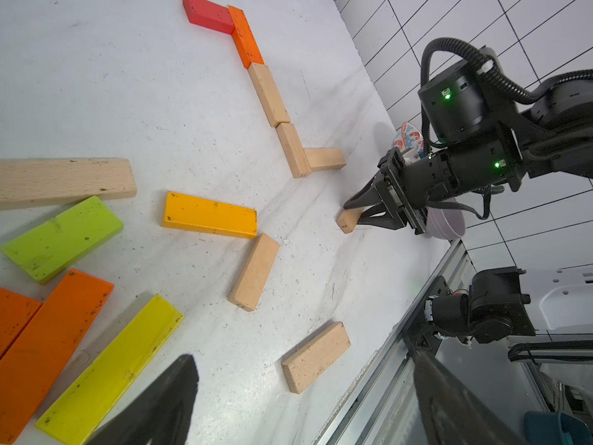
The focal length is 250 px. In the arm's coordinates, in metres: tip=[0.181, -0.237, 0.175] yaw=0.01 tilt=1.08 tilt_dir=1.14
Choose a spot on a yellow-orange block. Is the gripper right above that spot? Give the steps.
Yellow-orange block: pixel (210, 215)
Where the gripper would land: (180, 359)
Gap right in the picture ≈ 0.000 m
Gap up in the picture ≈ 0.119 m
Picture right, in the arm's axes = (cos(yaw), sin(yaw)) = (cos(0.01), sin(0.01)) = (1.000, 0.010)
Picture up, in the arm's axes = (-sin(yaw), cos(yaw)) = (-0.010, 1.000)
Move = gap right × picture right + gap up × picture up = 0.000 × (1.000, 0.010) + 0.119 × (-0.010, 1.000) = (-0.001, 0.119) m
Target = tip + move = (0.181, -0.237) + (-0.001, 0.119) = (0.180, -0.118) m
Length of the move = √((-0.001)² + 0.119²) = 0.119 m
Lined up (within 0.02 m)? 0.119 ≥ 0.02, so no
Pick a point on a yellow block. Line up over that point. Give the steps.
Yellow block: pixel (112, 370)
Where the gripper would land: (180, 359)
Gap right in the picture ≈ -0.046 m
Gap up in the picture ≈ -0.006 m
Picture right, in the arm's axes = (cos(yaw), sin(yaw)) = (cos(0.01), sin(0.01)) = (1.000, 0.010)
Picture up, in the arm's axes = (-sin(yaw), cos(yaw)) = (-0.010, 1.000)
Move = gap right × picture right + gap up × picture up = -0.046 × (1.000, 0.010) + (-0.006) × (-0.010, 1.000) = (-0.046, -0.006) m
Target = tip + move = (0.181, -0.237) + (-0.046, -0.006) = (0.135, -0.243) m
Length of the move = √((-0.046)² + (-0.006)²) = 0.046 m
Lined up already (within 0.02 m)? 0.046 ≥ 0.02, so no
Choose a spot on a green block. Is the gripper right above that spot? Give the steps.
Green block: pixel (62, 239)
Where the gripper would land: (180, 359)
Gap right in the picture ≈ -0.096 m
Gap up in the picture ≈ 0.071 m
Picture right, in the arm's axes = (cos(yaw), sin(yaw)) = (cos(0.01), sin(0.01)) = (1.000, 0.010)
Picture up, in the arm's axes = (-sin(yaw), cos(yaw)) = (-0.010, 1.000)
Move = gap right × picture right + gap up × picture up = -0.096 × (1.000, 0.010) + 0.071 × (-0.010, 1.000) = (-0.097, 0.070) m
Target = tip + move = (0.181, -0.237) + (-0.097, 0.070) = (0.084, -0.167) m
Length of the move = √((-0.097)² + 0.070²) = 0.120 m
Lined up (within 0.02 m)? 0.120 ≥ 0.02, so no
